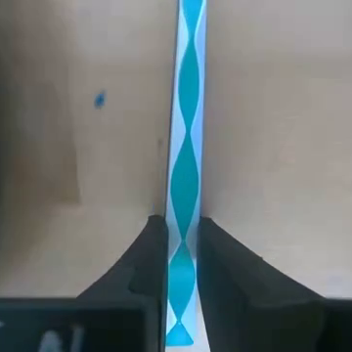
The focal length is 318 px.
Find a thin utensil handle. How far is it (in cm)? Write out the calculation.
Location: (186, 176)
Opposite edges: (168, 174), (200, 175)
Apparent size = sqrt((200 - 168)^2 + (175 - 174)^2) = 32 px
Actual size: about 1.1 cm
Distance = focal length * actual size / apparent size = 318 * 1.1 / 32 = 10.9 cm
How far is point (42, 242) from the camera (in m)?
0.124
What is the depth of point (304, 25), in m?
0.090
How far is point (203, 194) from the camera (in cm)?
11.2
